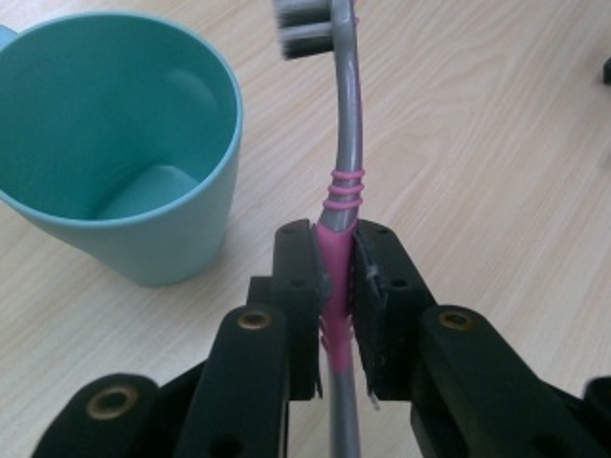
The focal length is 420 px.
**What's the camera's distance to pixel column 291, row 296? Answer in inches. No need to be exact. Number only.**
3

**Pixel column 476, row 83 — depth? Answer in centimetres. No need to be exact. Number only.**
31

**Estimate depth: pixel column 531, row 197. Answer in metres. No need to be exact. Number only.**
0.28

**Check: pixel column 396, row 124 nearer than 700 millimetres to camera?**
yes

